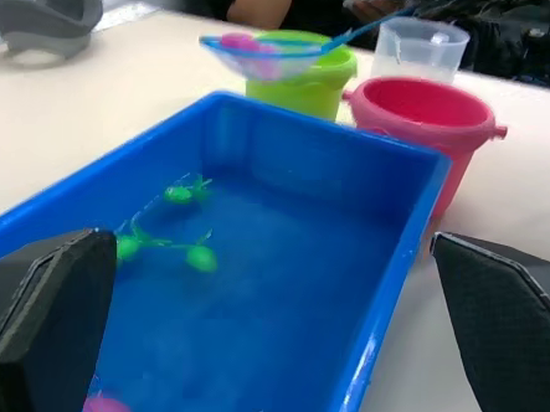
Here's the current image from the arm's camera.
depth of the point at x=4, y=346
Estimated at 0.057 m.
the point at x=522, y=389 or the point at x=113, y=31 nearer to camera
The point at x=522, y=389 sits closer.
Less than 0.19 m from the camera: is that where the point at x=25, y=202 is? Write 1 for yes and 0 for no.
0
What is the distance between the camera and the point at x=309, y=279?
That's 0.326 m.
